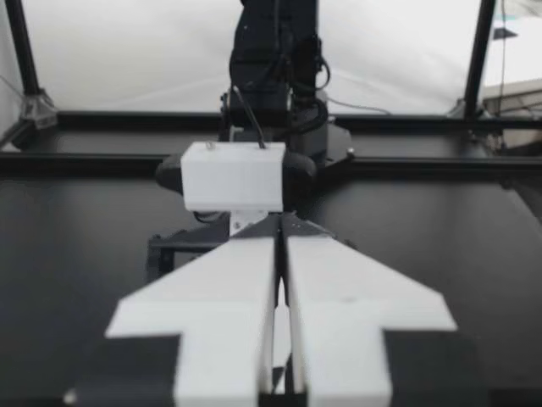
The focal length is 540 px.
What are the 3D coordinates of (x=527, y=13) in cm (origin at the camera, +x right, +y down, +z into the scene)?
(73.8, -57.6, 166.3)

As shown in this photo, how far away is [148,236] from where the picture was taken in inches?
24.87

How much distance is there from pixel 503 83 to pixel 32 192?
867mm

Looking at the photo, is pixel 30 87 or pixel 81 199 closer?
pixel 81 199

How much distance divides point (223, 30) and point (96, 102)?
27.4 centimetres

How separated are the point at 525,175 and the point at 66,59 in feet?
2.598

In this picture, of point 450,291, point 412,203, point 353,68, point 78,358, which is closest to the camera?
point 78,358

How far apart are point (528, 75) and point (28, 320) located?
41.66 inches

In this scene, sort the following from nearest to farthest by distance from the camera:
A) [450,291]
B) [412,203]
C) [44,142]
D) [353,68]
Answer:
1. [450,291]
2. [412,203]
3. [44,142]
4. [353,68]

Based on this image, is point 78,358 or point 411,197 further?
point 411,197

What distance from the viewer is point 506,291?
548 mm

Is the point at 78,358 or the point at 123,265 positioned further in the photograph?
the point at 123,265

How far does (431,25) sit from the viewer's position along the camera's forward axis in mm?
942

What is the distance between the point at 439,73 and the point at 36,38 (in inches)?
28.16

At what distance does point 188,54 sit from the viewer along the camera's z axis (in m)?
1.005

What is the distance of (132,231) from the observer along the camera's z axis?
0.641m

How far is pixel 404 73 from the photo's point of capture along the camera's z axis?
3.256 ft

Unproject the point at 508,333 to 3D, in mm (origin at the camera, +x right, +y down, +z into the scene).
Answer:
(203, 122, 497)

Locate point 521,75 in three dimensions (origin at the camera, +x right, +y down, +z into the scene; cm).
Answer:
(49.5, -26.7, 114.6)

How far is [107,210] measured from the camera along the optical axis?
2.234ft

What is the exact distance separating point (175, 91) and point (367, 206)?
51.2 centimetres

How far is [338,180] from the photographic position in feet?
2.460

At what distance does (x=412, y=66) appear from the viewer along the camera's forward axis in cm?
98.3
